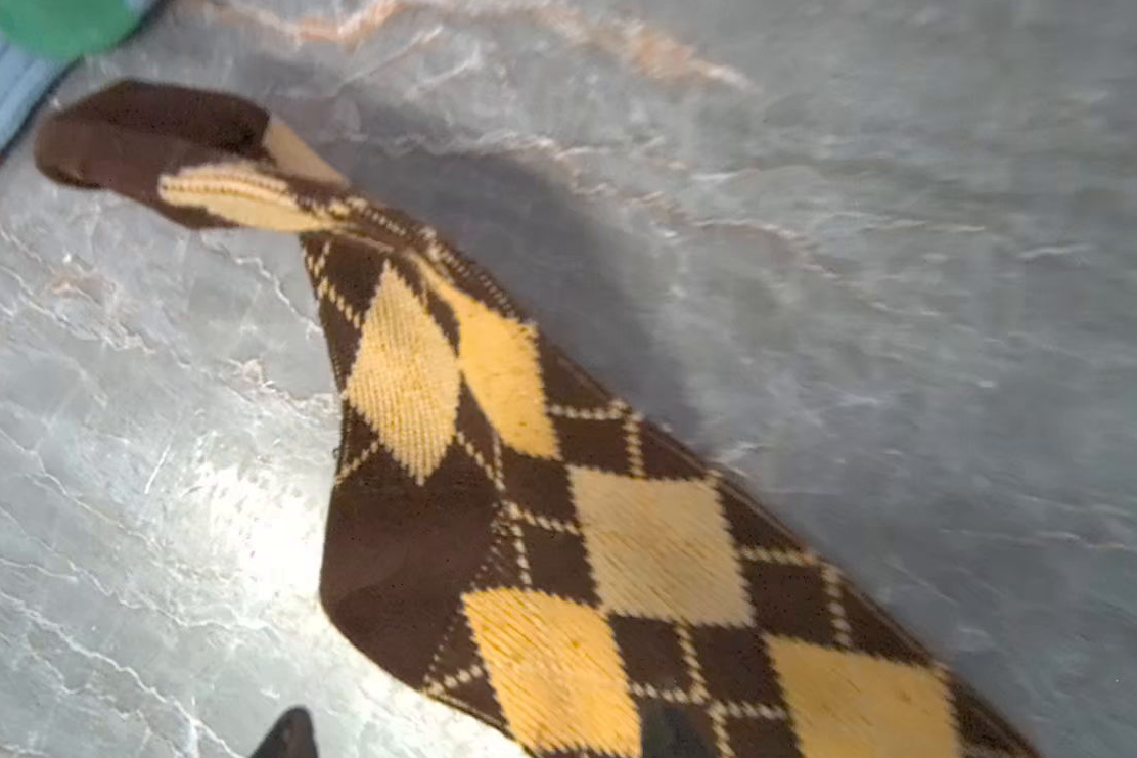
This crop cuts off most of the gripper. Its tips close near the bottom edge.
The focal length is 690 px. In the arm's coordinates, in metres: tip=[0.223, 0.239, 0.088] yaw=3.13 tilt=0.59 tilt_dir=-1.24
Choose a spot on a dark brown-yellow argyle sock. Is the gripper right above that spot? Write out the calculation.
Dark brown-yellow argyle sock: at (603, 530)
Going straight down, the gripper lands at: (540, 623)
Error right in the picture ≈ 0.015 m
Error up in the picture ≈ 0.020 m
Picture right, in the arm's axes = (cos(yaw), sin(yaw)) = (cos(3.13), sin(3.13)) = (-1.000, 0.012)
Picture up, in the arm's axes = (-sin(yaw), cos(yaw)) = (-0.012, -1.000)
Move = error right × picture right + error up × picture up = 0.015 × (-1.000, 0.012) + 0.020 × (-0.012, -1.000) = (-0.015, -0.020) m
Target = tip + move = (0.223, 0.239) + (-0.015, -0.020) = (0.208, 0.219) m
Length of the move = √((-0.015)² + (-0.020)²) = 0.025 m
Lined up (within 0.02 m)? 0.025 ≥ 0.02, so no
